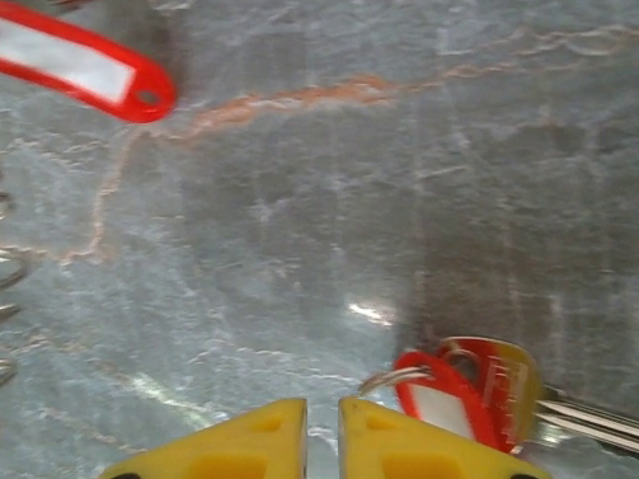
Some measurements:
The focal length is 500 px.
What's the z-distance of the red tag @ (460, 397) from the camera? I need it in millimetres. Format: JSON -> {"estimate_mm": 99}
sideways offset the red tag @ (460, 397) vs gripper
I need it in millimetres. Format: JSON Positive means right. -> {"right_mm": 27}
